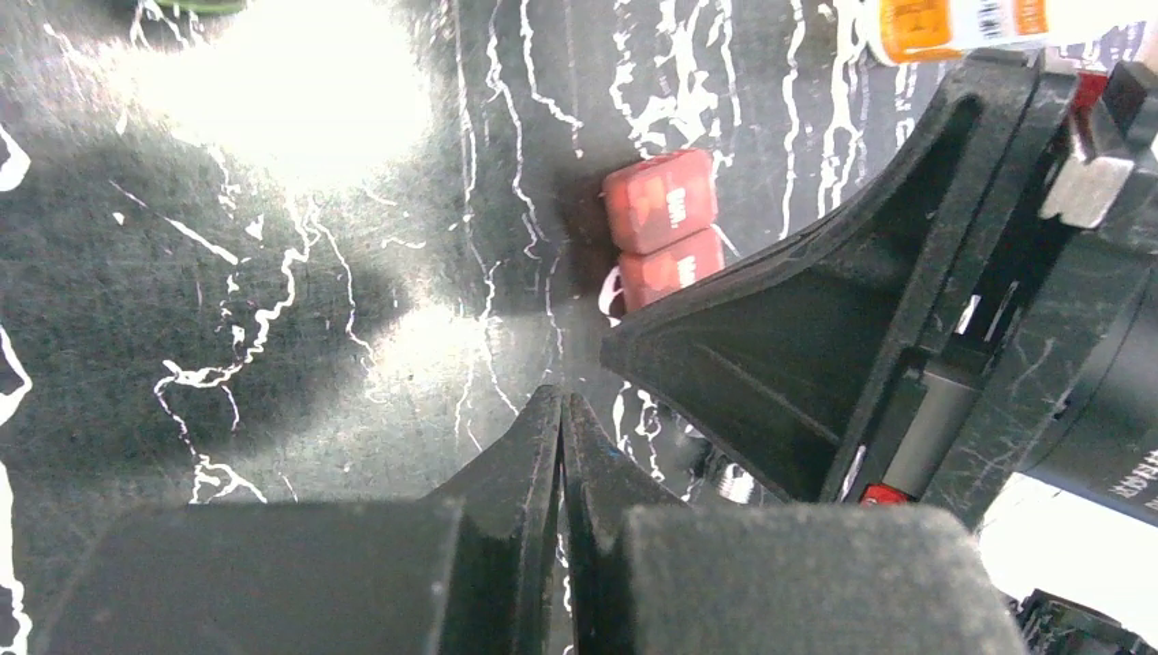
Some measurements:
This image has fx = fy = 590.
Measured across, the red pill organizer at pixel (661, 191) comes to 0.04 m.
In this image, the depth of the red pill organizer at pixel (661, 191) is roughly 0.20 m.
